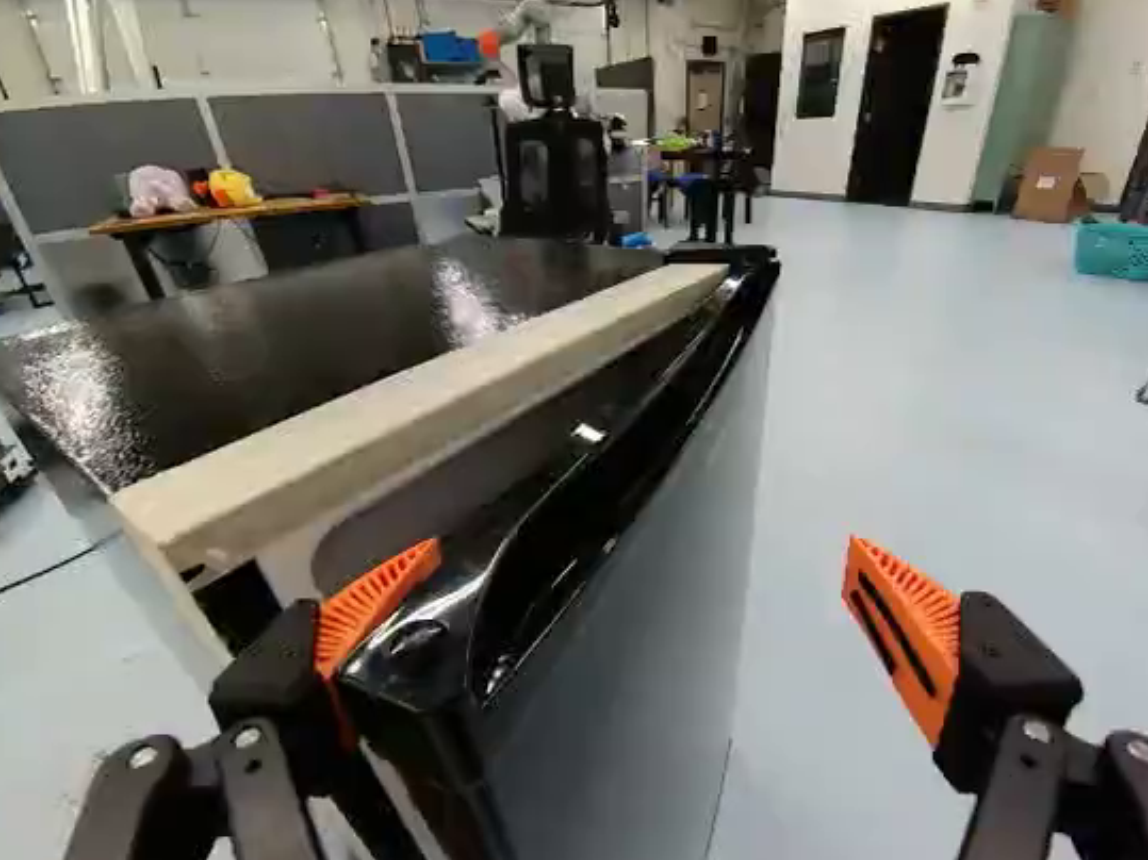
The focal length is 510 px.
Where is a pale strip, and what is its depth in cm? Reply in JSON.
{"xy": [431, 420], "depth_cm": 22.5}
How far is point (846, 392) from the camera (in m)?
2.020
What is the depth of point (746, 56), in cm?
707.9
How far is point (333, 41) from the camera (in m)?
5.380
